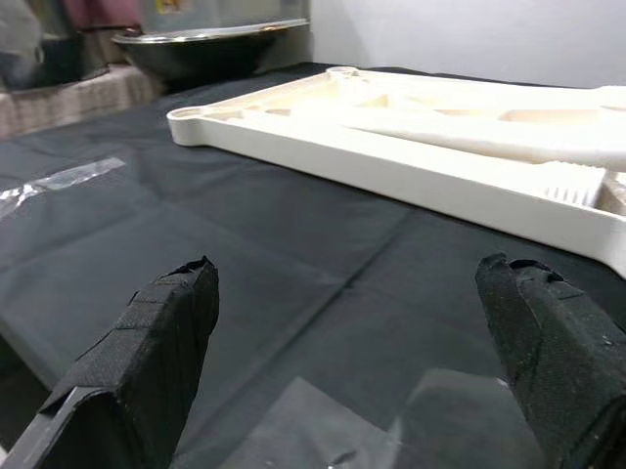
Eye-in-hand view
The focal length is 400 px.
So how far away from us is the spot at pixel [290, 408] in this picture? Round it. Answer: 7 inches
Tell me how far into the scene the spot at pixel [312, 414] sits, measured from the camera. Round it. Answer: 7 inches
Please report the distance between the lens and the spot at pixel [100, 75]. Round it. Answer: 39 inches
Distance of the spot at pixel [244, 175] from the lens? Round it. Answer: 16 inches
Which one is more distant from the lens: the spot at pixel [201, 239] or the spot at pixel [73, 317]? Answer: the spot at pixel [201, 239]
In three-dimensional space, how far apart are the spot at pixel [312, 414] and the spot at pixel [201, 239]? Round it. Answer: 7 inches
